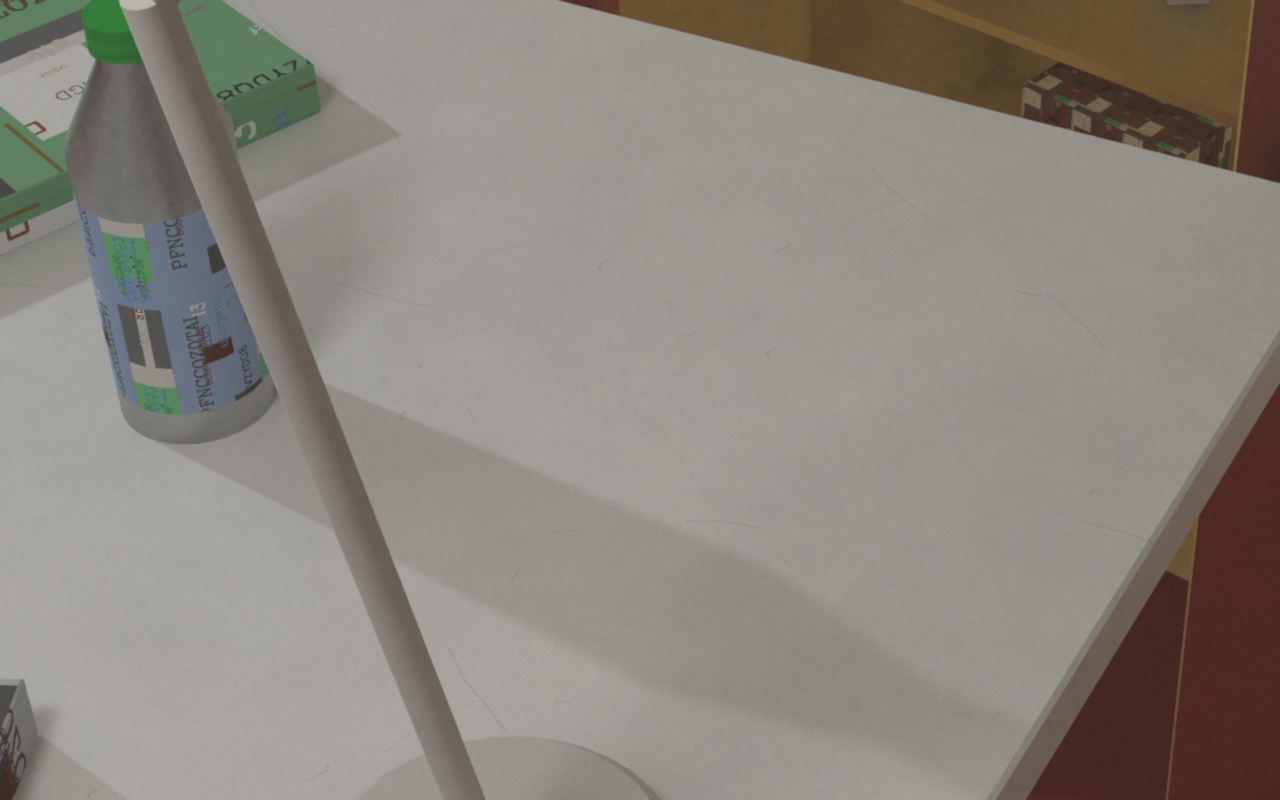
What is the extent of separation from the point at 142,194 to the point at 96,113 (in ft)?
0.108

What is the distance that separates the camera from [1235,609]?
1.755m

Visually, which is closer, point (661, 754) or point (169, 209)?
point (661, 754)

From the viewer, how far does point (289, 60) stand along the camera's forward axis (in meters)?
1.189

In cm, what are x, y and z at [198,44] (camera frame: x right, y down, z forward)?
(-20.1, -16.1, 120.4)

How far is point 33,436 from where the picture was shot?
3.381 feet

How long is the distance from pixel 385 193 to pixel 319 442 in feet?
1.561

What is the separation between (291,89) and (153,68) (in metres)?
0.589

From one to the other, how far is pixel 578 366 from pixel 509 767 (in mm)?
233

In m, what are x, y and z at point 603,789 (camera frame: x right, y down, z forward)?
(-0.012, 0.124, 0.846)

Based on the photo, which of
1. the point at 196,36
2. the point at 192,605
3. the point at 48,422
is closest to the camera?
the point at 192,605

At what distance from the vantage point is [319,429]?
68.2 cm

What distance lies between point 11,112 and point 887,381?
1.360 ft

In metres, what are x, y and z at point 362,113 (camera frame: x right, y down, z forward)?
(-0.126, -0.130, 1.201)

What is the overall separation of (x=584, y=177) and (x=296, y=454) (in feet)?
0.690

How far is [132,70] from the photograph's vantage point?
0.937m

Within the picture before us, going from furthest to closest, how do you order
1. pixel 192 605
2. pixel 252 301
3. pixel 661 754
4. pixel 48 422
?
pixel 48 422, pixel 192 605, pixel 661 754, pixel 252 301

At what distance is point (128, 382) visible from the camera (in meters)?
1.012

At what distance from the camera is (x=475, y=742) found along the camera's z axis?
2.839 feet

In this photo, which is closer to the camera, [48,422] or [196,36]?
[48,422]

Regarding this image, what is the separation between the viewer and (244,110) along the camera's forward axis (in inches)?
46.21

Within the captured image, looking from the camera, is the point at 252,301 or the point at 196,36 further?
the point at 196,36

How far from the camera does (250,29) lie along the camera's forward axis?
1.212 metres
